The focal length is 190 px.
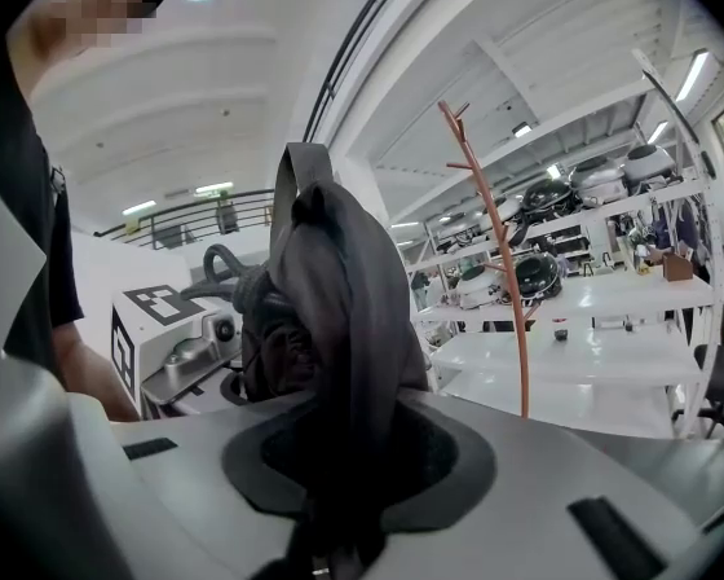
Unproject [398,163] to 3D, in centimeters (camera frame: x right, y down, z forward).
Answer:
(55.8, -190.3, 263.8)

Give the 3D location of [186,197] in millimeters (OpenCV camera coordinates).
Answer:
(-4572, -2414, 3819)

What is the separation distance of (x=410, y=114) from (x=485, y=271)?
5.923 feet

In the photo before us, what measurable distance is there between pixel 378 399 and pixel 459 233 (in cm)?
147.9

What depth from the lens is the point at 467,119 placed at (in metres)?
1.759

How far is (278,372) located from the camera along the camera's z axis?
0.112m

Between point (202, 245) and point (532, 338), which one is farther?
point (202, 245)

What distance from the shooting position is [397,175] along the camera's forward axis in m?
2.896

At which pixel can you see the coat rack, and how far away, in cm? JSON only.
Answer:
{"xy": [515, 298], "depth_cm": 65.6}

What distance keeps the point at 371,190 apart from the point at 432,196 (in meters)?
0.807

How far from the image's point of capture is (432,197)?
1271 mm

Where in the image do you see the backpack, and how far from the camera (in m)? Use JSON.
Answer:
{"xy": [334, 333], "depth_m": 0.089}

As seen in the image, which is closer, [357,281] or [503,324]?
[357,281]

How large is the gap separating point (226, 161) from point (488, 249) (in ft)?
18.980

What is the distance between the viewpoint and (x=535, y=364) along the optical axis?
1101 mm

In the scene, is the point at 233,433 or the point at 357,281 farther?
the point at 357,281

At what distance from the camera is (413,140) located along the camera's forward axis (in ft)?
6.979

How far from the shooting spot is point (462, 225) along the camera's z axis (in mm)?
1321

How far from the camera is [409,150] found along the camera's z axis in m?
2.354
